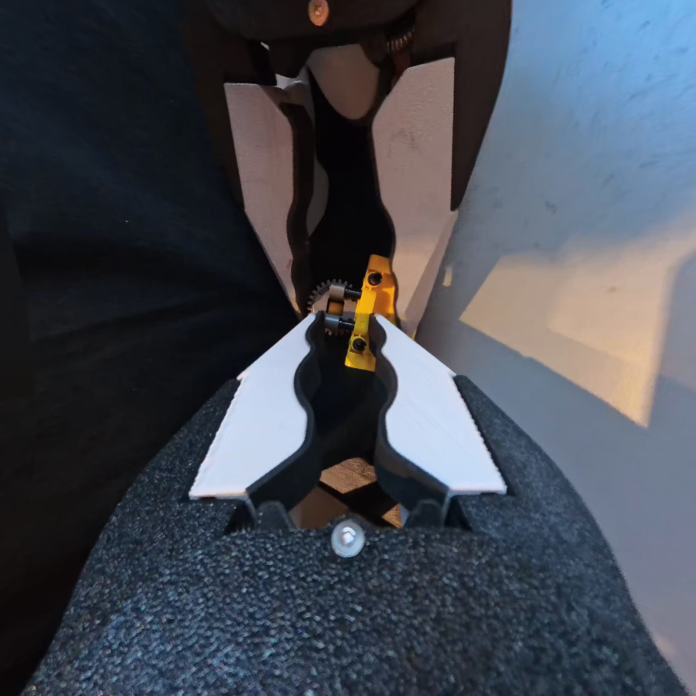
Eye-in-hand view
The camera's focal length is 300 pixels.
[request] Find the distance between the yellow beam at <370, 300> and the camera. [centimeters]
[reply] The yellow beam at <370, 300> sits about 14.4 cm away.
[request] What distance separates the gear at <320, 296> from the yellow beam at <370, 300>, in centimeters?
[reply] Estimated: 2.5 cm.
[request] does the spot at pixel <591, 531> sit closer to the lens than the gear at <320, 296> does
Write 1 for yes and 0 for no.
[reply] 1
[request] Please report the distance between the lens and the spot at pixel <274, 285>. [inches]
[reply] It's 6.1 in away.
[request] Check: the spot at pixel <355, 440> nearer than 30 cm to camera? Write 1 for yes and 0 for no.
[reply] 1
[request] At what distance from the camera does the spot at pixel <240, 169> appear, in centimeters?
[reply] Depth: 11.5 cm.
